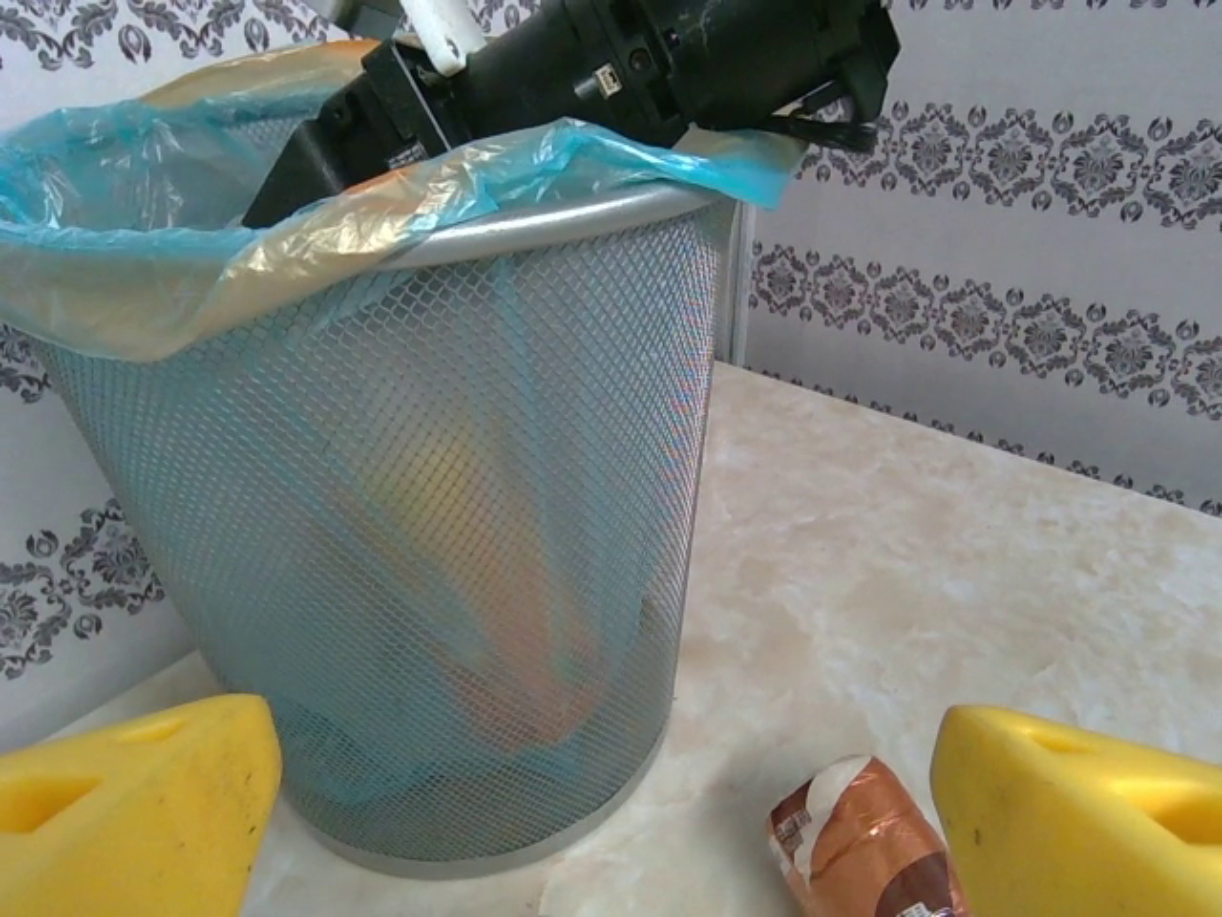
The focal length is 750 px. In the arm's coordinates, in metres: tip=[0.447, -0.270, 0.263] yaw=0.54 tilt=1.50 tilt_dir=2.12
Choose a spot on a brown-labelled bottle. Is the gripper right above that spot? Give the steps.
Brown-labelled bottle: pixel (869, 845)
Where the gripper would land: below the picture
Offset right in the picture ~ 0.093 m
Offset up in the picture ~ 0.102 m
Picture right, in the arm's axes = (cos(yaw), sin(yaw)) = (cos(0.54), sin(0.54)) = (0.858, 0.514)
Picture up, in the arm's axes = (-sin(yaw), cos(yaw)) = (-0.514, 0.858)
Move = offset right * picture right + offset up * picture up = 0.093 * (0.858, 0.514) + 0.102 * (-0.514, 0.858) = (0.027, 0.135) m
Goal = tip + move = (0.447, -0.270) + (0.027, 0.135) = (0.474, -0.135) m
Distance to move = sqrt(0.027**2 + 0.135**2) = 0.138 m
Lined up (within 0.02 m)? 0.138 >= 0.02, so no
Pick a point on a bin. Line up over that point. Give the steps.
Bin: pixel (459, 516)
Where the gripper would land: below the picture
Offset right in the picture ~ -0.043 m
Offset up in the picture ~ 0.113 m
Picture right, in the arm's axes = (cos(yaw), sin(yaw)) = (cos(0.54), sin(0.54)) = (0.858, 0.514)
Picture up, in the arm's axes = (-sin(yaw), cos(yaw)) = (-0.514, 0.858)
Move = offset right * picture right + offset up * picture up = -0.043 * (0.858, 0.514) + 0.113 * (-0.514, 0.858) = (-0.095, 0.075) m
Goal = tip + move = (0.447, -0.270) + (-0.095, 0.075) = (0.352, -0.195) m
Distance to move = sqrt((-0.095)**2 + 0.075**2) = 0.121 m
Lined up before moving (within 0.02 m)? 0.121 >= 0.02, so no
